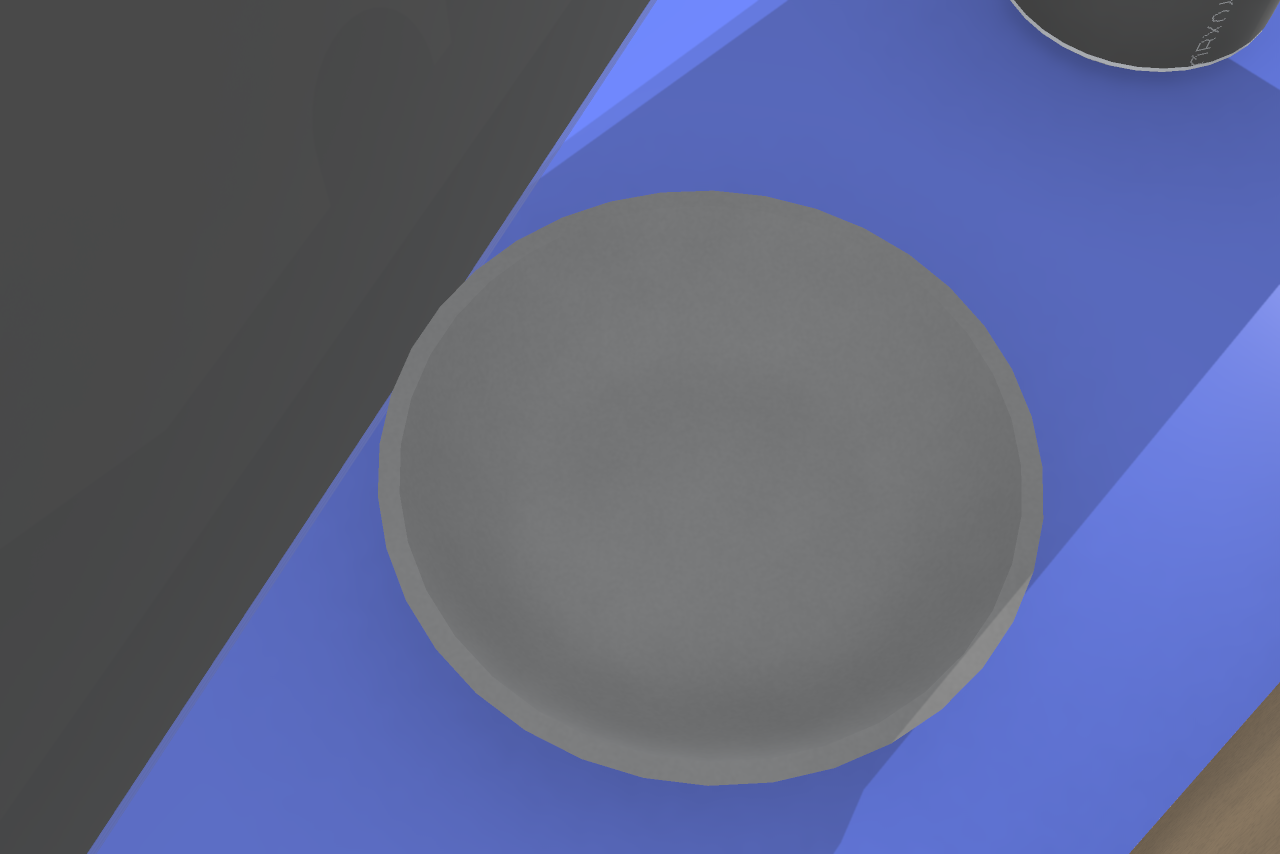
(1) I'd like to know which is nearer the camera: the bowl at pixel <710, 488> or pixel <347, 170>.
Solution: The bowl at pixel <710, 488>.
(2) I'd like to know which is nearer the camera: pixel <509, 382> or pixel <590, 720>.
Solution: Pixel <590, 720>.
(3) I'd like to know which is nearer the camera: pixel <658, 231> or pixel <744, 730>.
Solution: Pixel <744, 730>.
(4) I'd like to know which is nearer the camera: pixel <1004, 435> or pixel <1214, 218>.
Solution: Pixel <1004, 435>.
